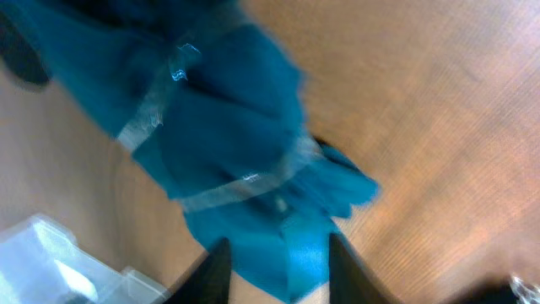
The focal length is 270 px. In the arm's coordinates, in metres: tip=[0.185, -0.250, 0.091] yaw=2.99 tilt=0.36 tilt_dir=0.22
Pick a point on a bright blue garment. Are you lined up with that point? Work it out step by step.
Bright blue garment: pixel (222, 131)
Going straight down, the gripper lands at: (308, 155)
Error right in the picture ≈ -0.043 m
Error up in the picture ≈ 0.014 m
Picture right, in the arm's axes = (cos(yaw), sin(yaw)) = (cos(2.99), sin(2.99)) = (-0.989, 0.151)
Picture up, in the arm's axes = (-sin(yaw), cos(yaw)) = (-0.151, -0.989)
Move = error right × picture right + error up × picture up = -0.043 × (-0.989, 0.151) + 0.014 × (-0.151, -0.989) = (0.040, -0.020) m
New position = tip + move = (0.185, -0.250) + (0.040, -0.020) = (0.225, -0.270) m
Distance to move = √(0.040² + (-0.020)²) = 0.045 m
Lined up (within 0.02 m)? 0.045 ≥ 0.02, so no
